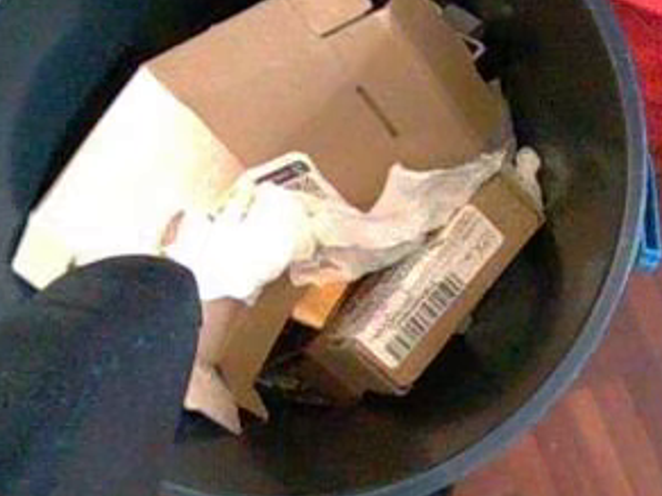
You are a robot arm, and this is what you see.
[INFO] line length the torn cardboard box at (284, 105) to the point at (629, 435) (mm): 353
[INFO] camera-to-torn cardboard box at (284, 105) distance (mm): 478
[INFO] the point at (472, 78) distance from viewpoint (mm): 480
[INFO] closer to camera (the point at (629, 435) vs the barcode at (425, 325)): barcode at (425, 325)
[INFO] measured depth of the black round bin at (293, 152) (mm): 493
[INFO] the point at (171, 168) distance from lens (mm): 485
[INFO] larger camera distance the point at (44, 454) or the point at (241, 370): point at (241, 370)
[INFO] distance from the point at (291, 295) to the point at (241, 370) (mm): 52
